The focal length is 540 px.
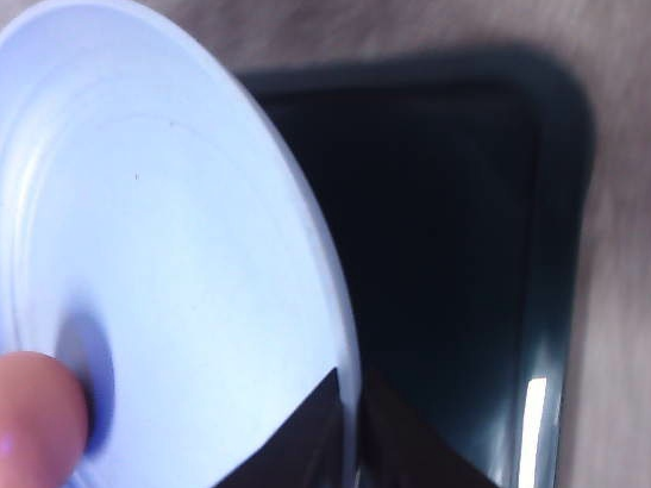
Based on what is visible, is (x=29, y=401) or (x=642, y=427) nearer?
(x=642, y=427)

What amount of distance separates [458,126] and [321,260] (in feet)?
0.25

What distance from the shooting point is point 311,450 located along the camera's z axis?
0.08 metres

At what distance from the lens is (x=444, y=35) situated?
15.9 centimetres

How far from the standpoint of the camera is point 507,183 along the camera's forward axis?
15.1 cm

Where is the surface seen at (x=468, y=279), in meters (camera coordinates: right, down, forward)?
(0.042, 0.010, 0.157)

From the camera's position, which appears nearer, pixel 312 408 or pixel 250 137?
pixel 312 408

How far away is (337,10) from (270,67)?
0.03 meters

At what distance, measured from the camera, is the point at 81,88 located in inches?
6.74

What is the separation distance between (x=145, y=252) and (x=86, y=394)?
6.8cm

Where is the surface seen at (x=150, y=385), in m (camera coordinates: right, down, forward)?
(-0.058, 0.047, 0.181)

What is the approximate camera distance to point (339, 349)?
10.5cm

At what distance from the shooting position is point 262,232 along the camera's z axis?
14.0 cm

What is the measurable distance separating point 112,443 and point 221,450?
0.189 ft

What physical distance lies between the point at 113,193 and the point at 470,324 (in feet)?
0.40

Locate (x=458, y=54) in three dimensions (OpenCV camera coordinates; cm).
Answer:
(3.9, -5.5, 15.5)

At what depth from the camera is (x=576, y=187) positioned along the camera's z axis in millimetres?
141

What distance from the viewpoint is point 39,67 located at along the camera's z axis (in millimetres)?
171

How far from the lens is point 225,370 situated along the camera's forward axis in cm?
15.8

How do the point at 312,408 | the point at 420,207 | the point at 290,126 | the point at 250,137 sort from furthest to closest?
the point at 290,126, the point at 420,207, the point at 250,137, the point at 312,408

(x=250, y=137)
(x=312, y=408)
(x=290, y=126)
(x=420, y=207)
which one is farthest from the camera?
(x=290, y=126)

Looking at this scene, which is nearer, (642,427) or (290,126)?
(642,427)

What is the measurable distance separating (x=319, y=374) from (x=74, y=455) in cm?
11.1
